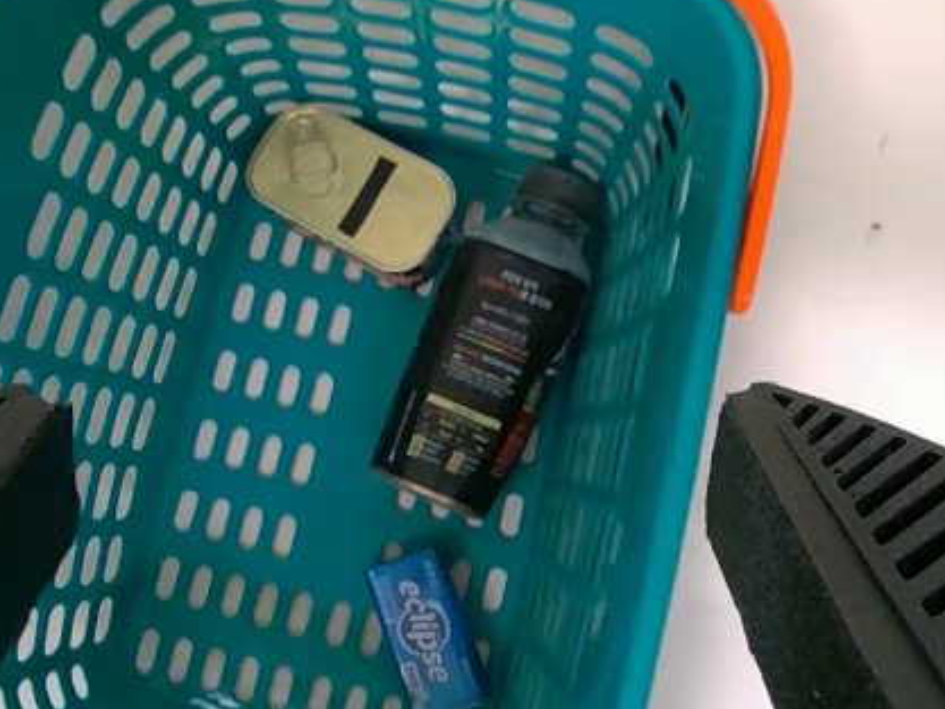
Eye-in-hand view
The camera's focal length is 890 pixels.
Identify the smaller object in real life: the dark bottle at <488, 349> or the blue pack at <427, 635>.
the blue pack

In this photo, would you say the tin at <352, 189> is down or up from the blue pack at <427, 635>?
up

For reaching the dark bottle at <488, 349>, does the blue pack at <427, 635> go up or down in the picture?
up

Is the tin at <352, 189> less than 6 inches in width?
yes

